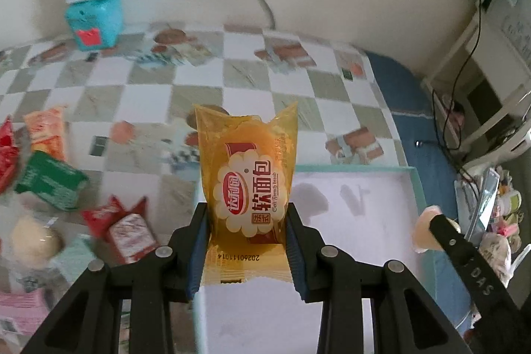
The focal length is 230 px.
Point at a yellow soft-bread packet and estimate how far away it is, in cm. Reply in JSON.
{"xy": [247, 155], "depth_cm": 10.9}
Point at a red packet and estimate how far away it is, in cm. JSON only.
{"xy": [99, 219], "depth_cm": 17.5}
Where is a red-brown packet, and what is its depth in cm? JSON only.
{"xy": [129, 235], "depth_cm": 17.1}
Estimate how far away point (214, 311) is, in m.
0.172
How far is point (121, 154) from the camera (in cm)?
22.7
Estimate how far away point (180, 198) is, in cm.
22.0
